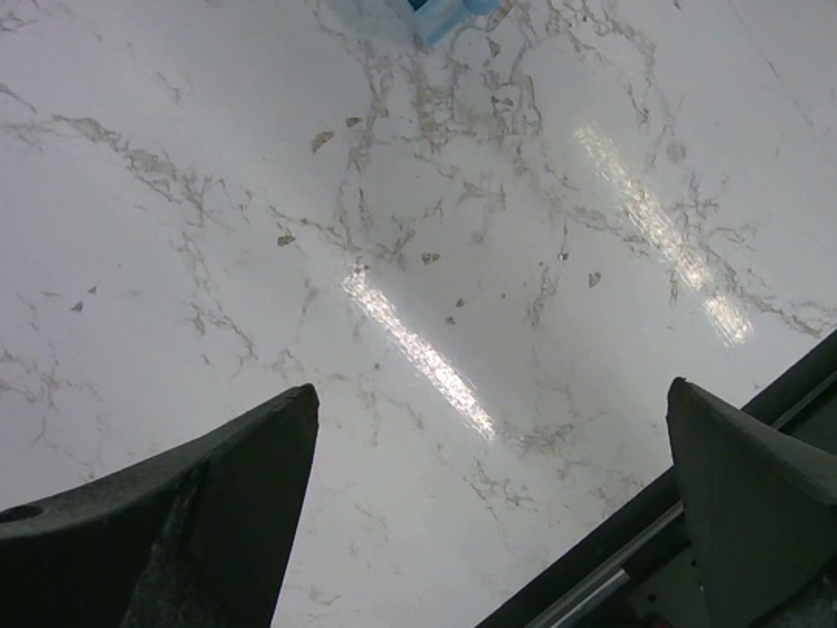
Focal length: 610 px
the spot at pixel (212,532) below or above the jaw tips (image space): Below.
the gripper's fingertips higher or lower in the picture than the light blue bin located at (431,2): Lower.
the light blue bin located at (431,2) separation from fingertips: 20.6 centimetres.
